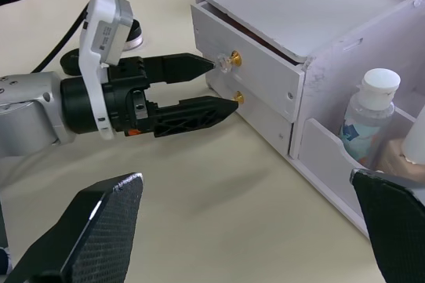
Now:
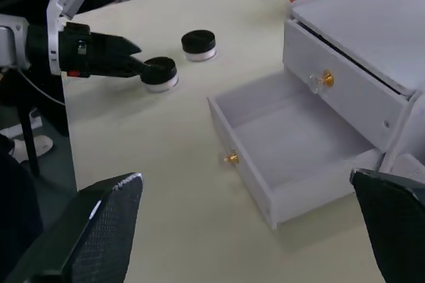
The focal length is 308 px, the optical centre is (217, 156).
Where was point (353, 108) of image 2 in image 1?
[261, 82]
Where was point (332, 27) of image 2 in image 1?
[236, 6]
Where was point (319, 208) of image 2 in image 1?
[243, 180]
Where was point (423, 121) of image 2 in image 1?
[319, 88]
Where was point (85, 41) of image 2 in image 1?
moved
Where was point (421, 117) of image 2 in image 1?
[317, 83]
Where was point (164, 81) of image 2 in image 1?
hidden
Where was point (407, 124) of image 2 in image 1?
[305, 91]
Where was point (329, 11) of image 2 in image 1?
out of view
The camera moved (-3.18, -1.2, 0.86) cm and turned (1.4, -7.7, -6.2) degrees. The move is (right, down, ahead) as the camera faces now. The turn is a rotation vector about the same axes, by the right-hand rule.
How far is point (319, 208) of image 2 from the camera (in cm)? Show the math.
Same point in image 1: (243, 180)
Lens distortion: small
Without the rotation = (243, 180) rotated by (-1.4, 7.7, 6.2) degrees = (282, 193)
Shift in x = 282 - 319 = -37 px
Pixels from centre = 282 - 217 = 65 px
Depth = (focal length * move right - pixels from centre * move ahead) / shift = (308 * (-3.18) - 65 * 0.86) / (-37) = (-979.44 - 55.9) / (-37) = -1035.34 / (-37) = 28.0 cm
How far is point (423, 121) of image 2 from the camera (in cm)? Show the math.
Same point in image 1: (319, 88)
Lens distortion: small
Without the rotation = (319, 88) rotated by (-1.4, 7.7, 6.2) degrees = (374, 106)
Shift in x = 374 - 423 = -49 px
Pixels from centre = 374 - 217 = 157 px
Depth = (focal length * move right - pixels from centre * move ahead) / shift = (308 * (-3.18) - 157 * 0.86) / (-49) = (-979.44 - 135.02) / (-49) = -1114.46 / (-49) = 22.7 cm
